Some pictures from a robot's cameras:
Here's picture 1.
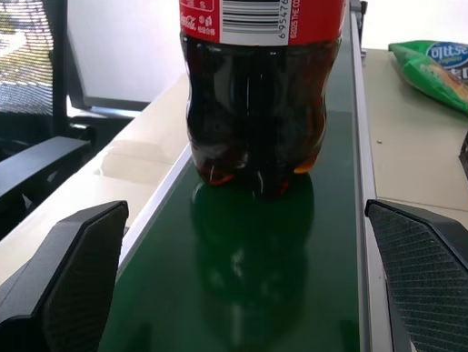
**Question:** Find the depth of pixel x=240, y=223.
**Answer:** 5.5in.

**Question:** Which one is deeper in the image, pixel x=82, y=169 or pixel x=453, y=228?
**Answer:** Pixel x=82, y=169.

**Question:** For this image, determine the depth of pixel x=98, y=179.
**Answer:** 11.4in.

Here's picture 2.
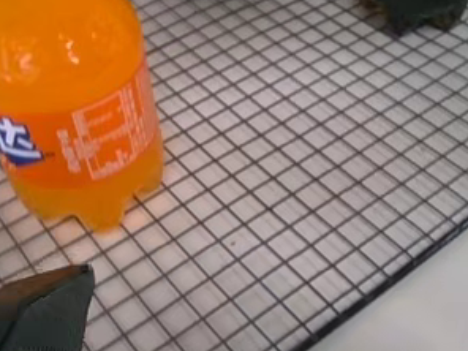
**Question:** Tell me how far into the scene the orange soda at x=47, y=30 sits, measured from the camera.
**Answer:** 7.4in.

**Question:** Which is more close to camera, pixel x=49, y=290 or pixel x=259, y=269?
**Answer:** Pixel x=49, y=290.

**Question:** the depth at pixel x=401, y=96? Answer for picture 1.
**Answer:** 16.5in.

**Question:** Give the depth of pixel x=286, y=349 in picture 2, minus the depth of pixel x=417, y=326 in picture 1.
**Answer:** 5.2in.

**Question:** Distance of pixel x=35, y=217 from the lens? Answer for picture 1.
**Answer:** 9.9in.

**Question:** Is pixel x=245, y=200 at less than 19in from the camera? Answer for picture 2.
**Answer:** Yep.

